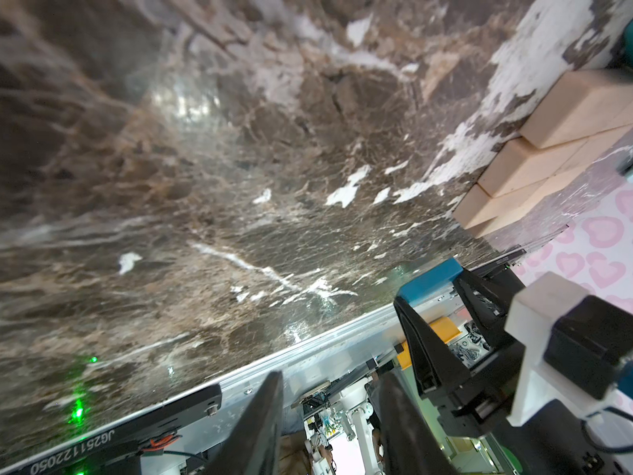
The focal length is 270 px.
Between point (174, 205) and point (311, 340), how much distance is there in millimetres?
242

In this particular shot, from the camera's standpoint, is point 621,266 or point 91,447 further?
point 621,266

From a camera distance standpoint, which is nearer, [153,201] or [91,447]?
[153,201]

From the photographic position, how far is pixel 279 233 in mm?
113

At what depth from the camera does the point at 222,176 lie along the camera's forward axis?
3.09 inches

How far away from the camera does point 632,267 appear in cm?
54.1

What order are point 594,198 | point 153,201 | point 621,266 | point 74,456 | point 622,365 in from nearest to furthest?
point 153,201 < point 622,365 < point 74,456 < point 594,198 < point 621,266

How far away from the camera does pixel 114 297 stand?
99 mm

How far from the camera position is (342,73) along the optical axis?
0.069m

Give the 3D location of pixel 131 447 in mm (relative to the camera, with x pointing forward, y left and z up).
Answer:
(225, 149, -160)

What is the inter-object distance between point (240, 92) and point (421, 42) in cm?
5.1

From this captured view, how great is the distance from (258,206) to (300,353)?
0.261m

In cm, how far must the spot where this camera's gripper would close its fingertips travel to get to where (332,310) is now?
14.3

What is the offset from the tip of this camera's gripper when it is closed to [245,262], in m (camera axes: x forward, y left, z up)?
(0.023, 0.037, 0.040)

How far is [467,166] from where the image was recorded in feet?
0.459

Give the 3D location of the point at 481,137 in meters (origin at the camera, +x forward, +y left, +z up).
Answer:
(0.124, -0.081, 0.045)

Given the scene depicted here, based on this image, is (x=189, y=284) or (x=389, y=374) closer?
(x=389, y=374)

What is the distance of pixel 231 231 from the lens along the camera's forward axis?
0.324 ft

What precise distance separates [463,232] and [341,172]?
0.184 meters

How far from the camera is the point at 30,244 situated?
0.229 feet

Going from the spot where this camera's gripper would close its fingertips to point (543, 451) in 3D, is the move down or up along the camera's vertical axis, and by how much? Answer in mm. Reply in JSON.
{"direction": "down", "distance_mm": 80}

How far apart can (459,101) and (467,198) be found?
9.0cm

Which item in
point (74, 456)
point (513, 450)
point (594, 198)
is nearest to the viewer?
point (513, 450)

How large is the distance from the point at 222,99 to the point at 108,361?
5.30 inches

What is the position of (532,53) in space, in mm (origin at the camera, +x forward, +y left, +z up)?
(94, -81, 65)

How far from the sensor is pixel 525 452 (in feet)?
0.547

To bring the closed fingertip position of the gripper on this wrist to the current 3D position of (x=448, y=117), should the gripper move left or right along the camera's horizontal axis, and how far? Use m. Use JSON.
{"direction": "right", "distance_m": 0.046}
